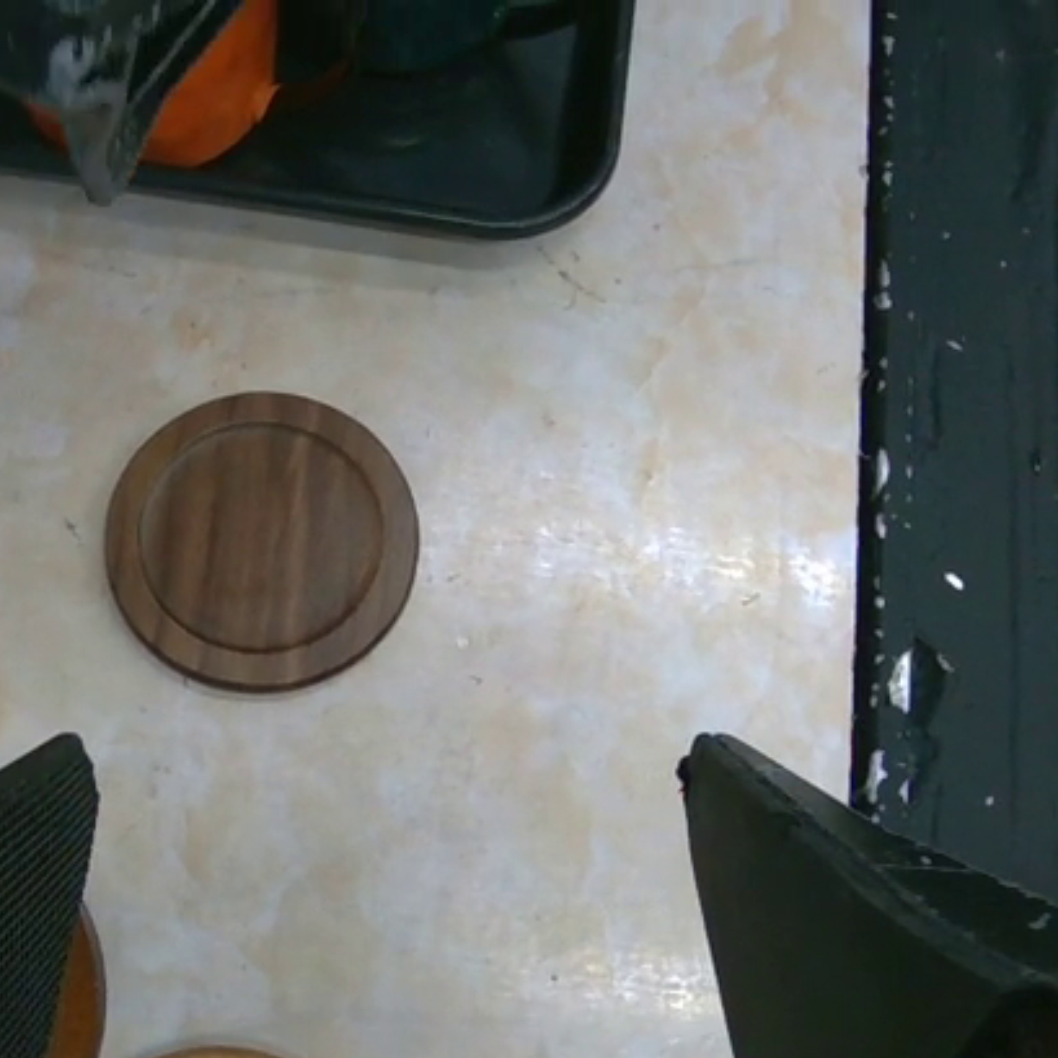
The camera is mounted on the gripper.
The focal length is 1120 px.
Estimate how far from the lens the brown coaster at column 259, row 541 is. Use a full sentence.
As far as I can tell, the brown coaster at column 259, row 541 is 321 mm from the camera.

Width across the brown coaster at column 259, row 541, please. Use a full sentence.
A gripper closing on the brown coaster at column 259, row 541 needs an opening of about 88 mm.

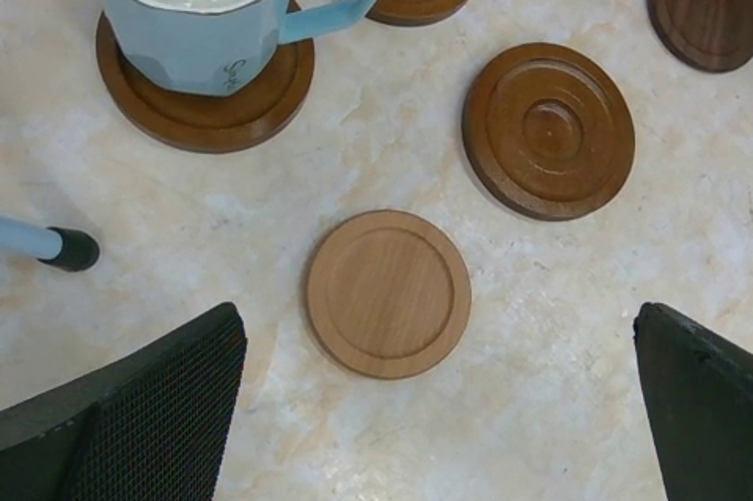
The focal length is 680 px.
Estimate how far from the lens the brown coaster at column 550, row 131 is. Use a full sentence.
As far as I can tell, the brown coaster at column 550, row 131 is 410 mm from the camera.

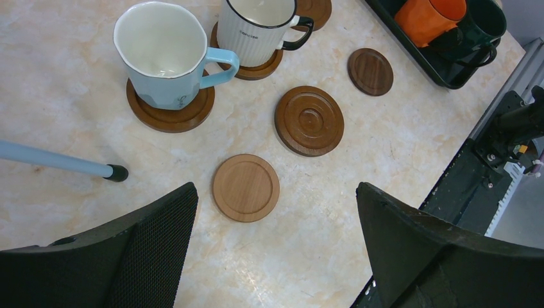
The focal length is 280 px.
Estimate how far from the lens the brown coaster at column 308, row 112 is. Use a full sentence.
As far as I can tell, the brown coaster at column 308, row 112 is 421 mm from the camera.

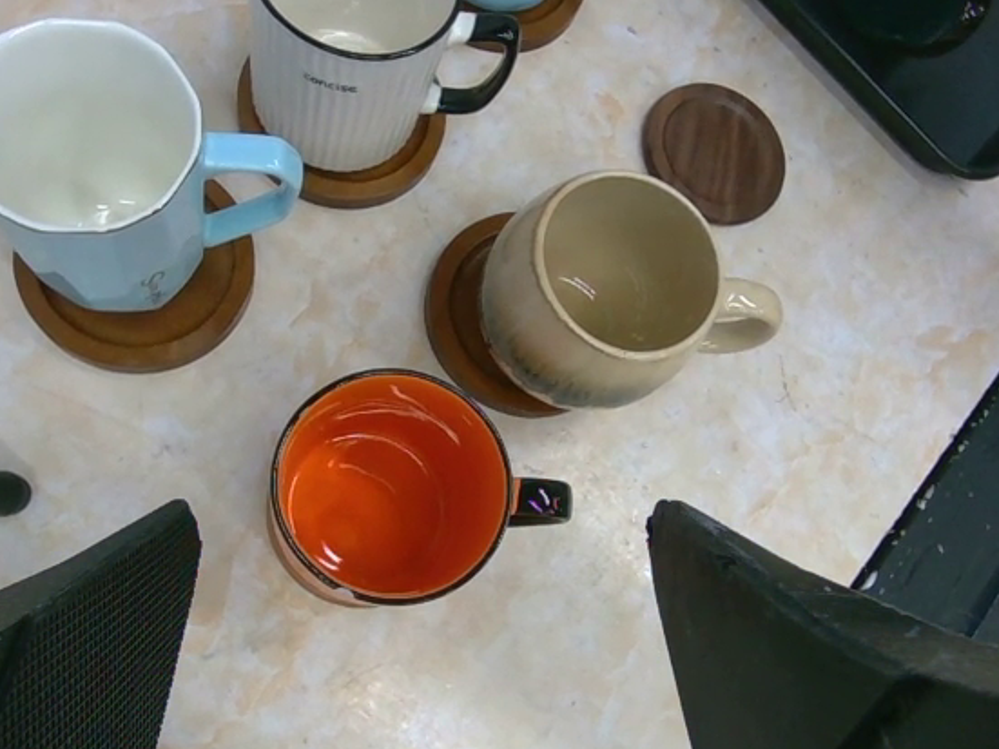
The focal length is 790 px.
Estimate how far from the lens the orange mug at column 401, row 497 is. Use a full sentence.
As far as I can tell, the orange mug at column 401, row 497 is 365 mm from the camera.

